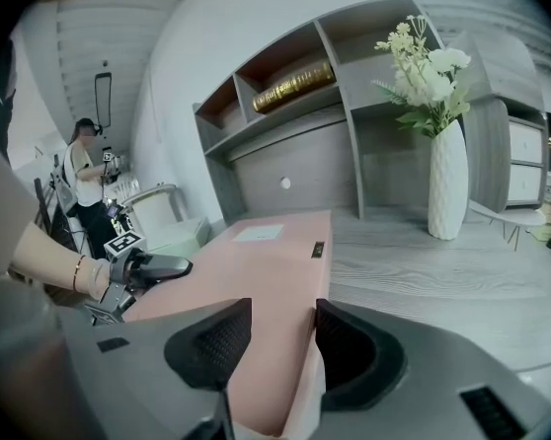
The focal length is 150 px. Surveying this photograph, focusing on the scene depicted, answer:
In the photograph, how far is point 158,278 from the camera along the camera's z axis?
17.4 centimetres

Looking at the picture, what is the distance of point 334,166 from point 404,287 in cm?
41.8

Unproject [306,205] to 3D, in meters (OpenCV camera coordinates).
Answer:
(0.124, -0.058, 0.586)

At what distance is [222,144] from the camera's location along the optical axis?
0.566 metres

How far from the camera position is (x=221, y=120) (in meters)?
0.674

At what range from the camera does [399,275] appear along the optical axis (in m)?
0.155

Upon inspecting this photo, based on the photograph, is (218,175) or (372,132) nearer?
(372,132)

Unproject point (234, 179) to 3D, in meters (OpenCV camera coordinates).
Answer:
(-0.215, -0.216, 0.762)

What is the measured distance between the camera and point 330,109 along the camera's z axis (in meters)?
0.382

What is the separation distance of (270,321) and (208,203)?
1086mm

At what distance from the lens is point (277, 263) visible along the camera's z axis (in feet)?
0.515

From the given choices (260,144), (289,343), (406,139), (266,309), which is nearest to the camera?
(289,343)

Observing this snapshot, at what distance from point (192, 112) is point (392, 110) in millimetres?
1090

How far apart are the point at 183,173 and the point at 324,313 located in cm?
144.0

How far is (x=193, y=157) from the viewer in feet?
3.197

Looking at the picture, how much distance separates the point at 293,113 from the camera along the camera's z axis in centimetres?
41.0

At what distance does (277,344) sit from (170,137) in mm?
1630

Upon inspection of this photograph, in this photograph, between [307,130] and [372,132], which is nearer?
[372,132]

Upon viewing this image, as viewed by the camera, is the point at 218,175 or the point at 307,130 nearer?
the point at 307,130

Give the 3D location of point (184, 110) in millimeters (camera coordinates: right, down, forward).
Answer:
(-655, -785, 851)

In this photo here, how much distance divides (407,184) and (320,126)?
0.322 meters

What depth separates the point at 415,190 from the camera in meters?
0.334

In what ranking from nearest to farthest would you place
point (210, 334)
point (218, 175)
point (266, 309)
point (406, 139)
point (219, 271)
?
point (210, 334) → point (266, 309) → point (219, 271) → point (406, 139) → point (218, 175)
